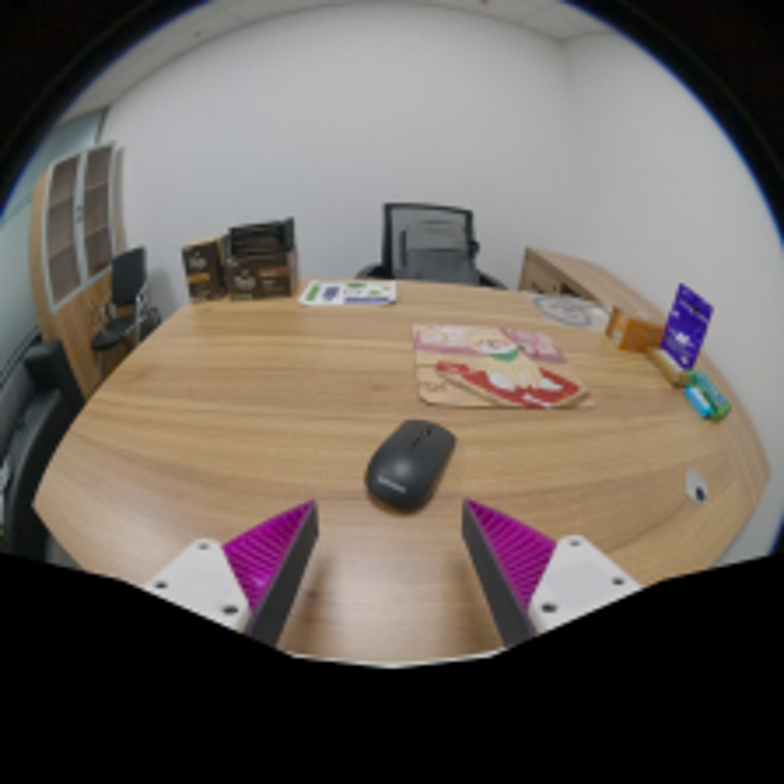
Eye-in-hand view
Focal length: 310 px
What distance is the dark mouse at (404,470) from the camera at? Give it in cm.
~24.6 centimeters.
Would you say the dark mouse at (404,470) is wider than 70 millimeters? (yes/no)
No.
